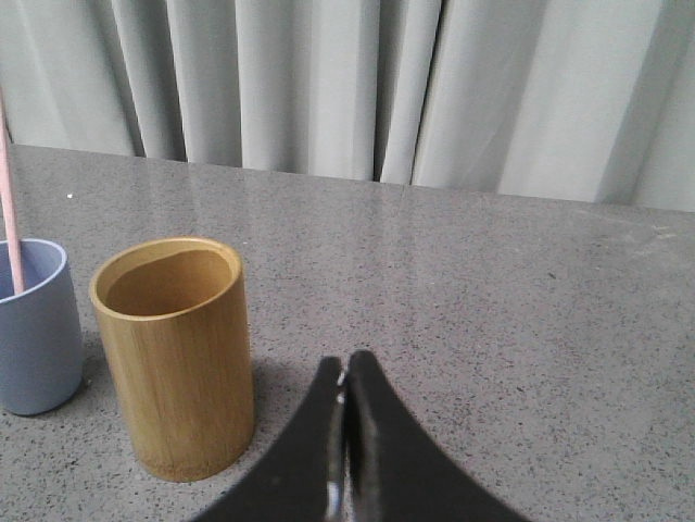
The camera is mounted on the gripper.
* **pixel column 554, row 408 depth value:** 0.389 m
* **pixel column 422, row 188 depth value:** 0.708 m
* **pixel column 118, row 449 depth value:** 0.349 m
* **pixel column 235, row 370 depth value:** 0.311 m
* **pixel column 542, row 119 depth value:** 0.677 m
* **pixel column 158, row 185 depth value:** 0.697 m
